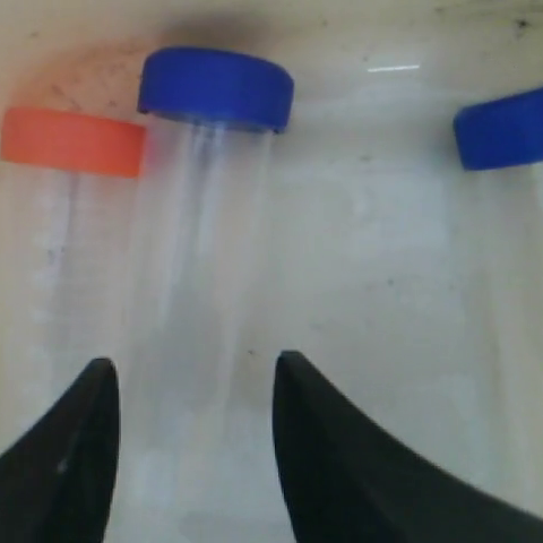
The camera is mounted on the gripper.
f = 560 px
> How far should I advance the hand so its fingertips are level with the blue-capped tube at (209,226) in cm?
3.3 centimeters
> What's the left-right and up-down distance between where the gripper is pointing and the blue-capped tube at (209,226) in cm?
Right 0.5 centimeters; up 2.7 centimeters
